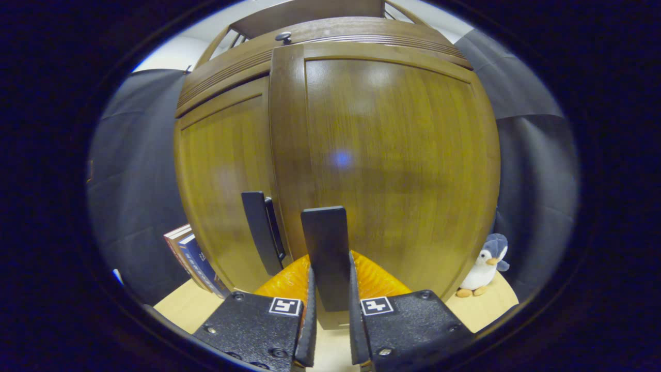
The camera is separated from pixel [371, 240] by 195 millimetres.
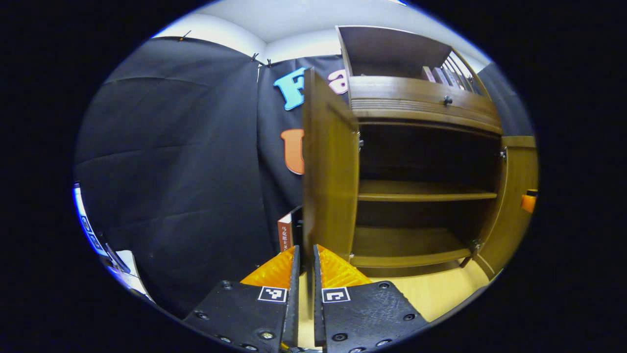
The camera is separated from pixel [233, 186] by 677 millimetres.
